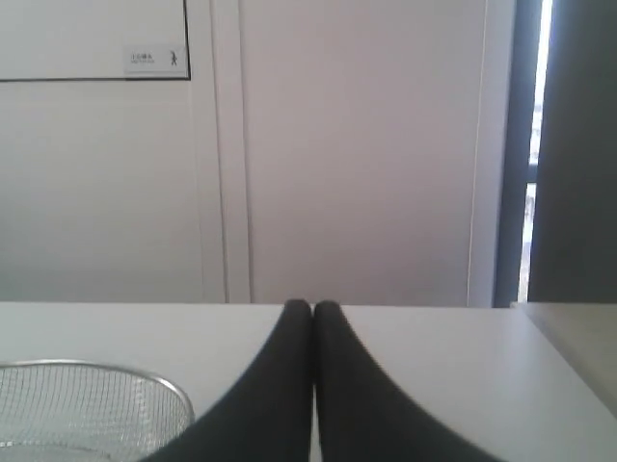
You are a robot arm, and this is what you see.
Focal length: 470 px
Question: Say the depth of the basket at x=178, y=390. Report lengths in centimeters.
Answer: Approx. 43.6 centimeters.

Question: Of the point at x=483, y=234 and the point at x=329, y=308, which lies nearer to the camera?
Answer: The point at x=329, y=308.

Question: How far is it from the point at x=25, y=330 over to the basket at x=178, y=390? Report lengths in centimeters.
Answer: Approx. 40.1 centimeters.

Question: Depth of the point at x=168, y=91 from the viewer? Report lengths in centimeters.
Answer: Approx. 104.7 centimeters.

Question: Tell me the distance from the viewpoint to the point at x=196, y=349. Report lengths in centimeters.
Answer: Approx. 63.7 centimeters.

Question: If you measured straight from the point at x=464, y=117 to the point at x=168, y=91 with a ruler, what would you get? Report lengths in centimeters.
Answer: Approx. 64.2 centimeters.

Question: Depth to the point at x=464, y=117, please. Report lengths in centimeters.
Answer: Approx. 101.5 centimeters.

